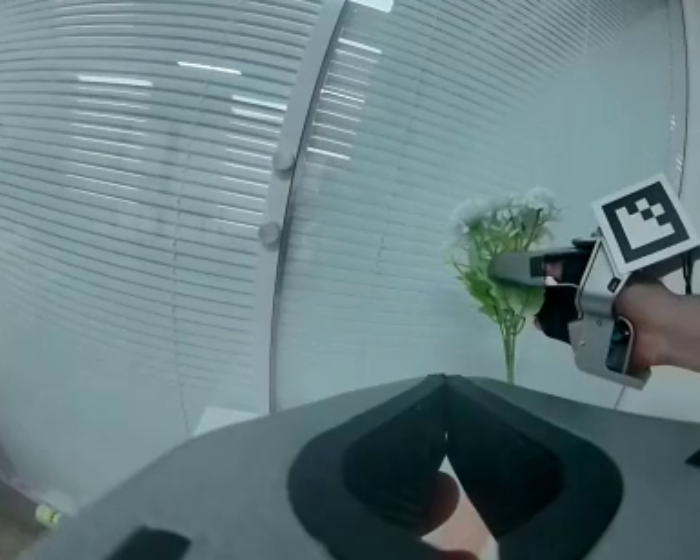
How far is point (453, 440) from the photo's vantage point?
9.7 centimetres

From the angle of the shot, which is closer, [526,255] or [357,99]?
[526,255]

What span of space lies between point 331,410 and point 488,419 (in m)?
0.048

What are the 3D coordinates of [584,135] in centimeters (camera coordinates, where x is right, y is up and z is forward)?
(50.0, 32.0, 40.3)

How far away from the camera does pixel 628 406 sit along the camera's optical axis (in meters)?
0.631

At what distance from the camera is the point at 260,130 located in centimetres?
38.9

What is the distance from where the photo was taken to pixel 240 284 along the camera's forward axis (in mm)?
457

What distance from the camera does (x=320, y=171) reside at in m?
0.419

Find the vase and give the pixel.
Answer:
(448,511)

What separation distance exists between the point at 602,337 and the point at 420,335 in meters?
0.371

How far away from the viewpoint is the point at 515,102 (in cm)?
38.5

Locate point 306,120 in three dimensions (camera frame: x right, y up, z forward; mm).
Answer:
(-77, 234, 387)

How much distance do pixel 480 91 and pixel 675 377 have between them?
1079 mm

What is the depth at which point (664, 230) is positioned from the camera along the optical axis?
0.339 feet

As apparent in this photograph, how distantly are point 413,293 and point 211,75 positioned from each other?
1.607 feet

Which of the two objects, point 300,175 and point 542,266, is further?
point 300,175

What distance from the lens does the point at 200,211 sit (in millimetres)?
424

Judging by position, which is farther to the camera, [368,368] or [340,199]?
[368,368]
